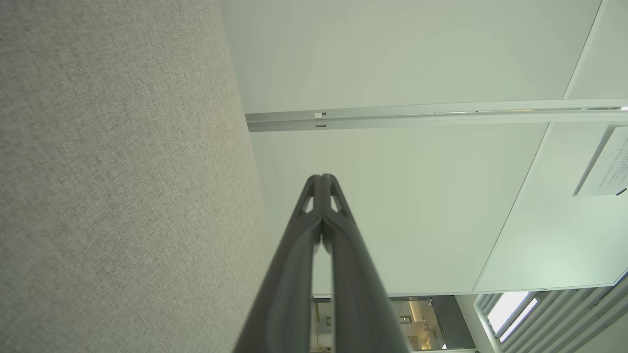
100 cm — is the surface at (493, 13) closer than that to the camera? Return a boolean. True
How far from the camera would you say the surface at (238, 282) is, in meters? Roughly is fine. 0.34 m
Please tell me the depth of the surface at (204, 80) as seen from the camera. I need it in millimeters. 275 mm
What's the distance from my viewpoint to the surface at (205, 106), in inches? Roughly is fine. 11 in
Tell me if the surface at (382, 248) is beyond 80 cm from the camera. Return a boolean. True
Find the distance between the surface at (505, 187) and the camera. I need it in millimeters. 876 mm
